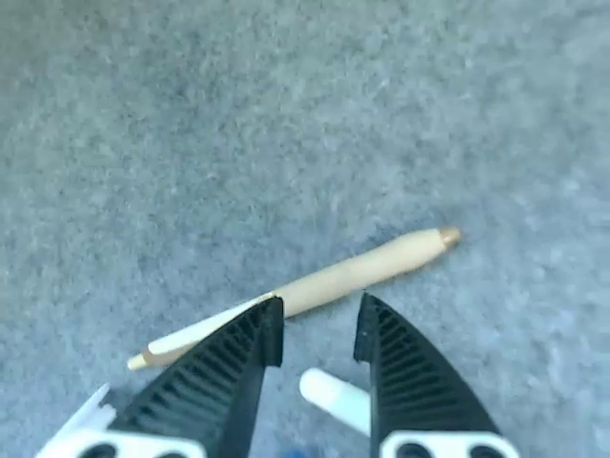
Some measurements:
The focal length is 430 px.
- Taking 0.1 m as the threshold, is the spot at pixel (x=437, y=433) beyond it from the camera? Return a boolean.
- false
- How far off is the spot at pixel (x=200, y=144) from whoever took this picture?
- The depth at the spot at pixel (x=200, y=144) is 0.173 m.
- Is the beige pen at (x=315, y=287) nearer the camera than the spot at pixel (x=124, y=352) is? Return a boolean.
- true
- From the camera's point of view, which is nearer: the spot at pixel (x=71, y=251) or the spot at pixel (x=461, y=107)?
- Between the spot at pixel (x=71, y=251) and the spot at pixel (x=461, y=107), the one closer to the camera is the spot at pixel (x=461, y=107).
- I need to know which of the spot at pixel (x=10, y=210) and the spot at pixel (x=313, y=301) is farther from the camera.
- Between the spot at pixel (x=10, y=210) and the spot at pixel (x=313, y=301), the more distant from the lens is the spot at pixel (x=10, y=210).
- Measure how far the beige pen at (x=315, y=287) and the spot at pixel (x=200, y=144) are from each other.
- The distance separating the beige pen at (x=315, y=287) and the spot at pixel (x=200, y=144) is roughly 0.075 m.
